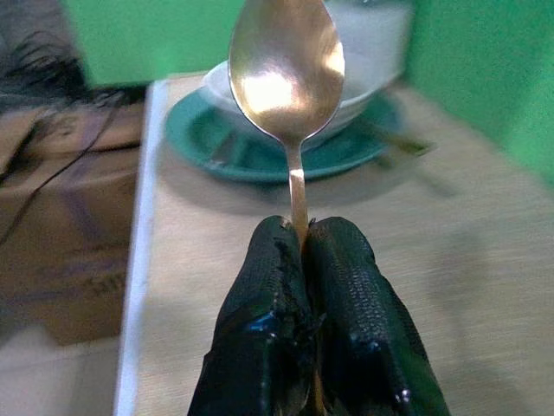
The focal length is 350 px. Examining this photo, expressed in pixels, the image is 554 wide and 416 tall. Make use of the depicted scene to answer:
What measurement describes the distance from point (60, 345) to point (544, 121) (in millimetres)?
1067

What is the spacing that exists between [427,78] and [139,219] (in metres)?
0.341

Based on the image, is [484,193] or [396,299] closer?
[396,299]

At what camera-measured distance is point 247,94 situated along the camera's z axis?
122mm

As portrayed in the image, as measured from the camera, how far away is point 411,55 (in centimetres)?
41.8

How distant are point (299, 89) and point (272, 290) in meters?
0.084

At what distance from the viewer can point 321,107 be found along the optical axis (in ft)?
0.414

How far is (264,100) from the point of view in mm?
122

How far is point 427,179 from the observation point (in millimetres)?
305

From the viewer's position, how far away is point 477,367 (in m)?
0.180

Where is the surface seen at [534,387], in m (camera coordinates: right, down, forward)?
(0.127, 0.090, 0.171)

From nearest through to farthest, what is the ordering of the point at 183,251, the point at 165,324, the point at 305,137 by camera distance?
1. the point at 305,137
2. the point at 165,324
3. the point at 183,251

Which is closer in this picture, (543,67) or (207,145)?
(543,67)

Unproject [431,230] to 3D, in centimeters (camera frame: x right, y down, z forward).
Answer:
(11.5, 1.9, 25.7)

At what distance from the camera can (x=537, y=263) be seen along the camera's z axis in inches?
9.01

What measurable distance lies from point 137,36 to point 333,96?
18.06 inches

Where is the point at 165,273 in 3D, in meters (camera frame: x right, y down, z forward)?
(-0.074, 0.046, 0.235)

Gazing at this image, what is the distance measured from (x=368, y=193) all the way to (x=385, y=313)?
0.241 m

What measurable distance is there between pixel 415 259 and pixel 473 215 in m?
0.072

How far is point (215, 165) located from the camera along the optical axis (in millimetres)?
285

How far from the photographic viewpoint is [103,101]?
0.898 meters

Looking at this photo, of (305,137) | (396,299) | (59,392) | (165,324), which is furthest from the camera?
(59,392)
